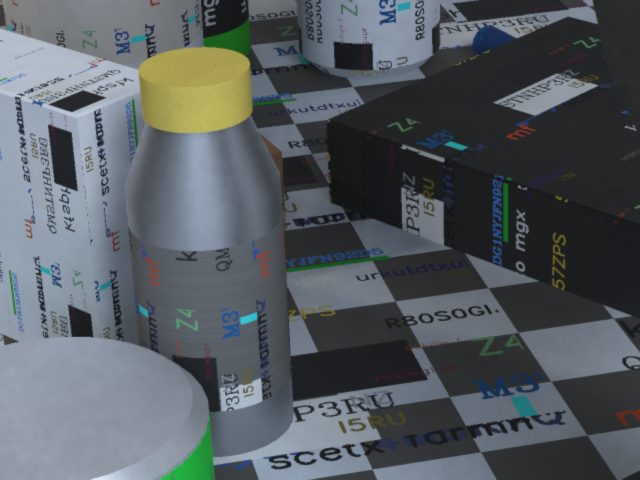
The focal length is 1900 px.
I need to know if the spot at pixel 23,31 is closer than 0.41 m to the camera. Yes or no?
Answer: no
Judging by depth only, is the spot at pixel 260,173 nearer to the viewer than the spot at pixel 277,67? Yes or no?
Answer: yes
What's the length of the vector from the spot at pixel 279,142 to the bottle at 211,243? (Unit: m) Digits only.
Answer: 0.236
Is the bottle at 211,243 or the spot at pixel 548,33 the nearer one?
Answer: bottle at 211,243
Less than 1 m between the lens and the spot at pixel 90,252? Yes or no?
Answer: yes
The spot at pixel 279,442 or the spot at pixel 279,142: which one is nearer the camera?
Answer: spot at pixel 279,442
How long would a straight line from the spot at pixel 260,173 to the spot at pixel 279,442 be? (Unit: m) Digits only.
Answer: 0.082
